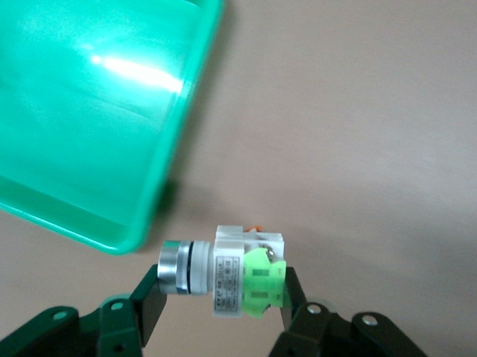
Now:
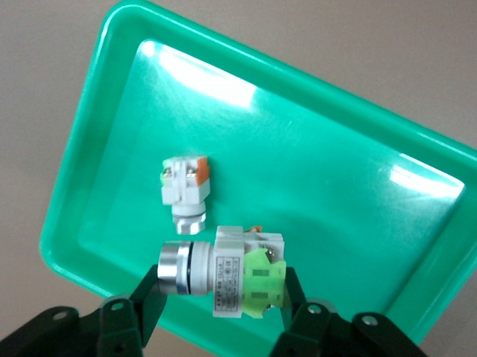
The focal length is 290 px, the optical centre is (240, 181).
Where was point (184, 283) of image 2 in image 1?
moved
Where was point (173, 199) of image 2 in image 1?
out of view
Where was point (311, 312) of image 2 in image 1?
on the gripper
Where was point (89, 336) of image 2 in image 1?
on the gripper
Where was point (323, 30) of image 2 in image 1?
out of view
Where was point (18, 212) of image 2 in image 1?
out of view
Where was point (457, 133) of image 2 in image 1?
out of view
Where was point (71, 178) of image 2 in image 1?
out of view
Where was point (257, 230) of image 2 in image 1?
moved
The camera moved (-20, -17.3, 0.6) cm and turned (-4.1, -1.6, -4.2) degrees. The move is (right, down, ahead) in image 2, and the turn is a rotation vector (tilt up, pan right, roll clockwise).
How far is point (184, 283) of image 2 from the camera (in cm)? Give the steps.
Match in image 1: it moved, so can't triangulate
Depth by eye ≈ 13.1 cm
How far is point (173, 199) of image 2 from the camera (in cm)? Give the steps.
Match in image 1: out of view, so can't triangulate
Depth by eye ≈ 22.1 cm
